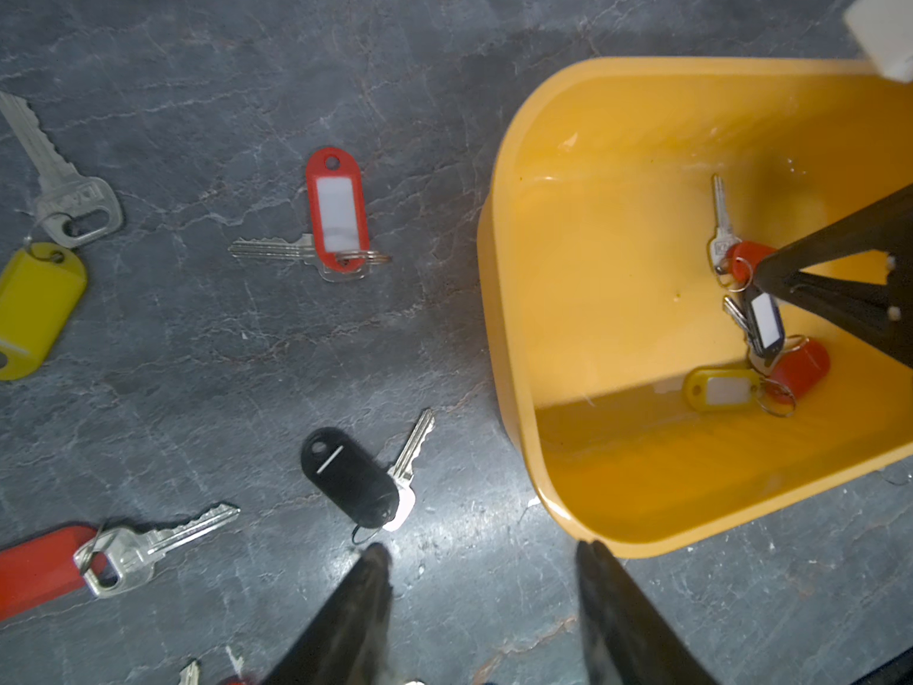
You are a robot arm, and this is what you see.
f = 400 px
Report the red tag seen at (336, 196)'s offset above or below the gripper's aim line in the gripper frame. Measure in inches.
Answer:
Up: 2.4 inches.
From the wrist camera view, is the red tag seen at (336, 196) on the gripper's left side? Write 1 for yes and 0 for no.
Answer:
1
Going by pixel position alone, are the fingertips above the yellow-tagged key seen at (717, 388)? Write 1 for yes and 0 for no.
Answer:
0.
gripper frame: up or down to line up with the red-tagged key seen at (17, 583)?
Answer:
Down.
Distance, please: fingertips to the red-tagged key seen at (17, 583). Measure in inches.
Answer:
7.0 inches.
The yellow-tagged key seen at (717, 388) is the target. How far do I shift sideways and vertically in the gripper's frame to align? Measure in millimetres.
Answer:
Right: 132 millimetres, then down: 38 millimetres.
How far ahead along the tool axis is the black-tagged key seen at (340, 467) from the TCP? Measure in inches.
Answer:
2.6 inches.
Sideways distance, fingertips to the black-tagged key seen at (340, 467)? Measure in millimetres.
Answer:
Left: 62 millimetres.
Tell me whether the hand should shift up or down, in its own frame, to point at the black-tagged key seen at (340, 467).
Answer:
Down.
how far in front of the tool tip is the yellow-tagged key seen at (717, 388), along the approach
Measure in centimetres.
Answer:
12.4 centimetres.
